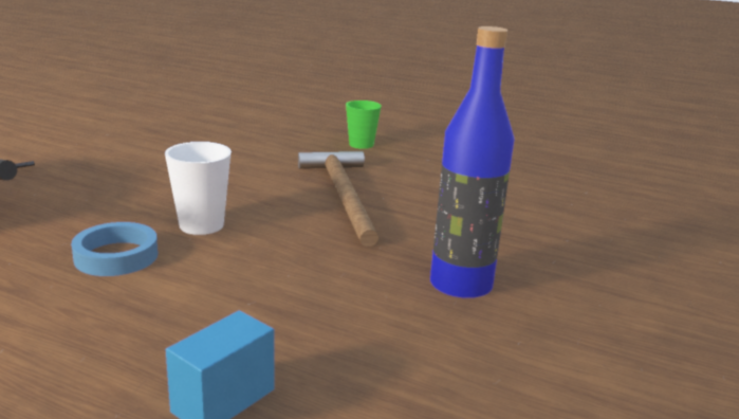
Q1. If you measured straight from the cup at 199,184 to the block at 220,370 with a ruler, what would you get? A rough figure will do.
A1. Straight-line distance, the cup at 199,184 to the block at 220,370: 14 inches.

Q2. Measure how far the surface at 155,242 and the bottle at 474,179 are from each other. A rough figure will do.
A2. distance from the surface at 155,242 to the bottle at 474,179 is roughly 15 inches

Q3. How far away from the viewer does the bottle at 474,179 sit? A rough figure will do.
A3. The bottle at 474,179 has a depth from the camera of 29 inches.

Q4. Which of the surface at 446,257 and the block at 220,370 is the camera farther from?
A4. Checking the surface at 446,257 against the block at 220,370, the farther from the camera turns out to be the surface at 446,257.

Q5. How far does the camera sit from the cup at 199,184? A rough figure will do.
A5. The camera's distance to the cup at 199,184 comes out to 34 inches.

Q6. What distance is the surface at 494,232 from the camera at? A rough figure will do.
A6. The surface at 494,232 lies at roughly 30 inches from the camera.

Q7. Which is farther out, the surface at 159,356 or the surface at 312,75?
A7. Depth comparison of the surface at 159,356 and the surface at 312,75: the farther is the surface at 312,75.

